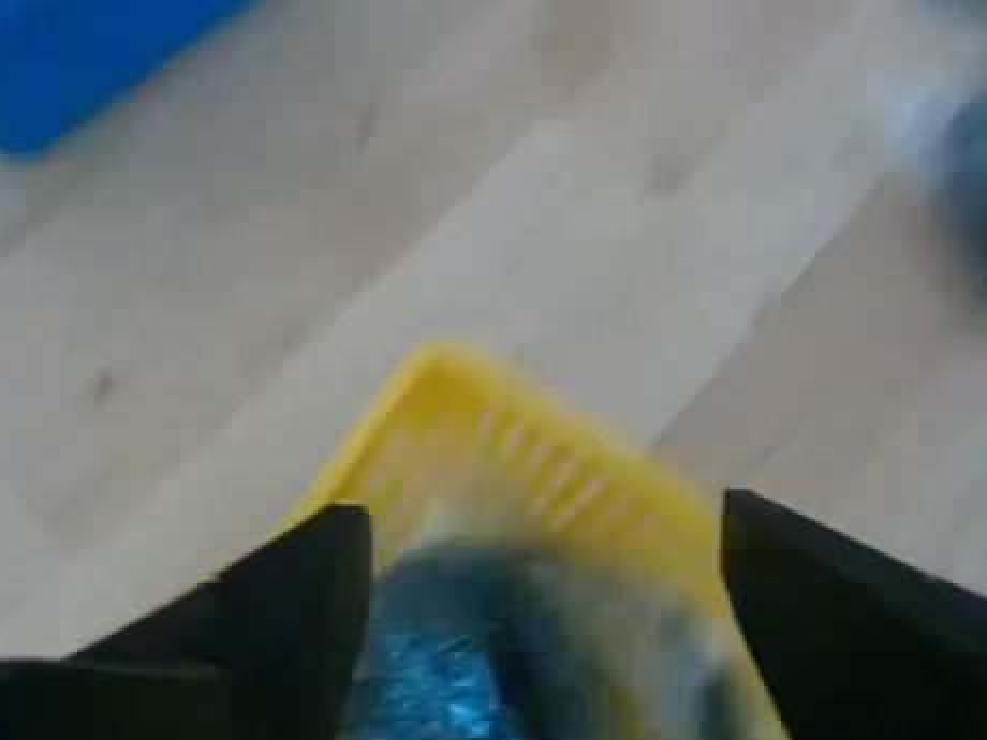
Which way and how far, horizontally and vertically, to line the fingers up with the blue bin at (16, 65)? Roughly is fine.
Left by 14 centimeters / up by 8 centimeters.

